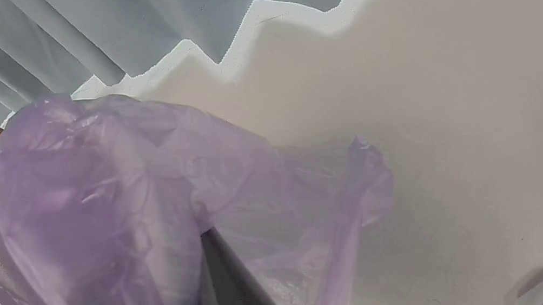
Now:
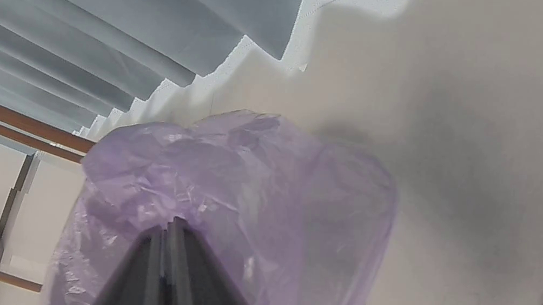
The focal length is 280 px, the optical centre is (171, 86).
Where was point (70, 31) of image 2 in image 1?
[0, 6]
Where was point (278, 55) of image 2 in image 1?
[217, 60]
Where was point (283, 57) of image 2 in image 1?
[221, 63]
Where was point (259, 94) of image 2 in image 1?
[192, 98]
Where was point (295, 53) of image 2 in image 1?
[232, 63]
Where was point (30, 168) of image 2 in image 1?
out of view
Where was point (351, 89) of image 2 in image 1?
[291, 97]
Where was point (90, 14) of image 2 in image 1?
out of view
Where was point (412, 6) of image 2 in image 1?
[357, 25]
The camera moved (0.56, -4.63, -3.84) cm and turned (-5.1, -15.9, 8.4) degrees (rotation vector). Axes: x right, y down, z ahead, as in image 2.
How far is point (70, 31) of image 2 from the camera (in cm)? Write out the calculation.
Same point in image 1: (0, 6)
Lens distortion: too large to triangulate
Depth by eye ~ 63.1 cm
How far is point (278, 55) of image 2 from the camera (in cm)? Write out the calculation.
Same point in image 1: (217, 60)
Lens distortion: small
Corrected for the turn = (217, 60) rotated by (5.1, 15.9, -8.4) degrees = (297, 18)
Shift in y = 18 - 55 = -37 px
Pixels from centre = 18 - 86 = -68 px
Depth = (focal length * move down - pixels from centre * move ahead) / shift = (280 * (-4.63) - (-68) * (-3.84)) / (-37) = (-1296.4 - 261.12) / (-37) = -1557.52 / (-37) = 42.1 cm
